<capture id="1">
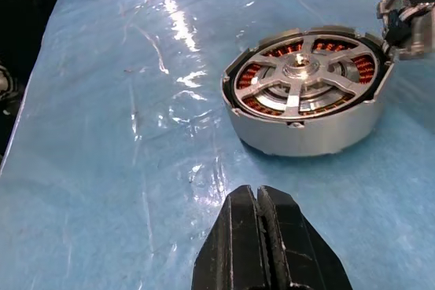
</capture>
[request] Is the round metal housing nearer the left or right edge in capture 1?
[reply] right
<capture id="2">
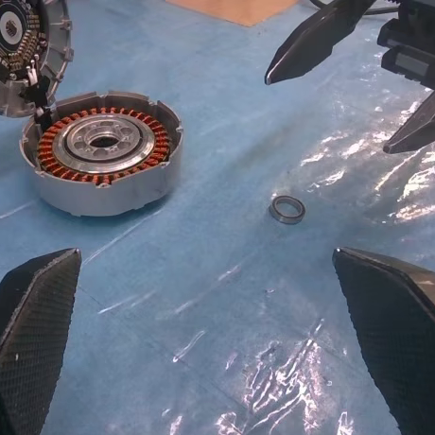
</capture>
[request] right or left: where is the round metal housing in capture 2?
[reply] left
